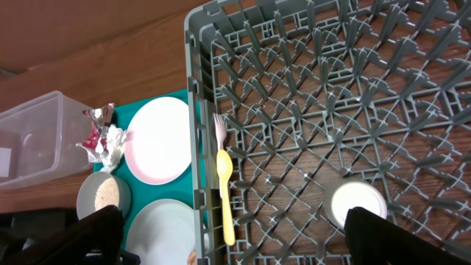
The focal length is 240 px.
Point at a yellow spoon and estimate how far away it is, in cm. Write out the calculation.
Location: (223, 159)
Edges: (222, 149), (232, 244)
Size in the image = sqrt((232 - 222)^2 + (244 - 149)^2) = 96 px
True size: about 15.5 cm
Depth = focal length * true size / size in the image = 240 * 15.5 / 96 = 38.8 cm
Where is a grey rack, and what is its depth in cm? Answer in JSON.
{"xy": [333, 77], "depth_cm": 41.1}
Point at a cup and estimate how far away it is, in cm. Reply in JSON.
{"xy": [96, 179], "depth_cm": 52.4}
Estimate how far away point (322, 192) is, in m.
0.378
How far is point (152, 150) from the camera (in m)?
0.518
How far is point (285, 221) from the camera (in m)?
0.387
